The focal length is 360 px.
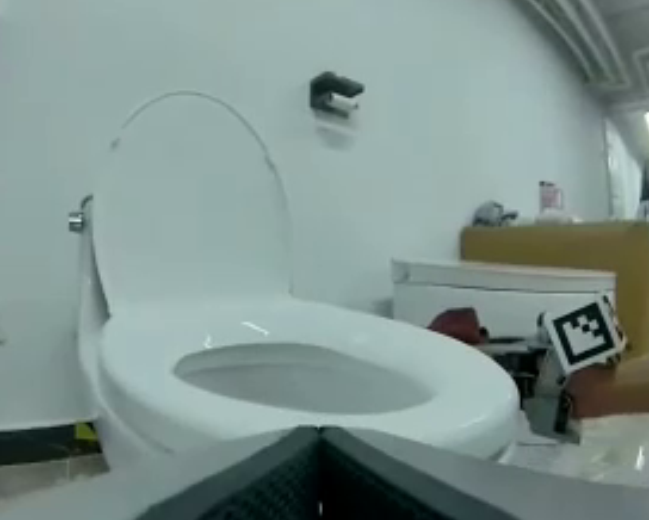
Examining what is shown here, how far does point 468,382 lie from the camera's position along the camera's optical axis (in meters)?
0.238

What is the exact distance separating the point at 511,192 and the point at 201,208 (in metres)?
1.971

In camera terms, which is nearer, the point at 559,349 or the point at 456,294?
the point at 559,349

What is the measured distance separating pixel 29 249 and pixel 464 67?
2024 mm

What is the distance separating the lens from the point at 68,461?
0.713m

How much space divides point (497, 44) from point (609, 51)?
73.84 inches

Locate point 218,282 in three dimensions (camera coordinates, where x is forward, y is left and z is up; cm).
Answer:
(59.7, 18.0, -3.9)

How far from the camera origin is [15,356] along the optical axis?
2.203 ft

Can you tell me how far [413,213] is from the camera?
1471mm

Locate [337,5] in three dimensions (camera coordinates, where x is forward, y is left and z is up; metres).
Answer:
(1.213, -0.054, 0.978)

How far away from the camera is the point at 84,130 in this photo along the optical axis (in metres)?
0.757

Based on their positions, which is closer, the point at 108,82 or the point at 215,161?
the point at 215,161

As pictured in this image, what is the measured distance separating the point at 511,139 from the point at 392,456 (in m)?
2.392

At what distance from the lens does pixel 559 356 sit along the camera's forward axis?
0.328 metres

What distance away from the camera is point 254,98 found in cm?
103.2

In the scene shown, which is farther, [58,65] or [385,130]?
[385,130]

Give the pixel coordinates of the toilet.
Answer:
(297, 373)

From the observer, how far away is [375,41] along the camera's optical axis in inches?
52.45
